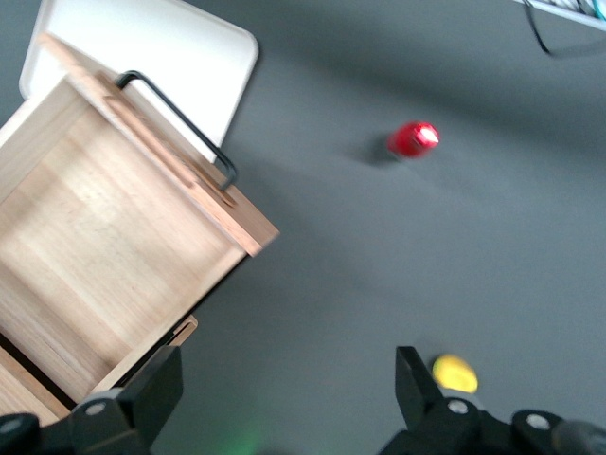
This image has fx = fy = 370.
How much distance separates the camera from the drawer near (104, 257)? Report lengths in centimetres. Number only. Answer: 48.9
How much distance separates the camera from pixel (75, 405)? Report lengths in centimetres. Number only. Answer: 46.2
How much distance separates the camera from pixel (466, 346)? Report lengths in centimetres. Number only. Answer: 70.1
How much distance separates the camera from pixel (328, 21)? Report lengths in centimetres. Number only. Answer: 62.6
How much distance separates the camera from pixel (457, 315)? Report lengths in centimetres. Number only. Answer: 69.3
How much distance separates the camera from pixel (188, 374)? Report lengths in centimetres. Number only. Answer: 73.6
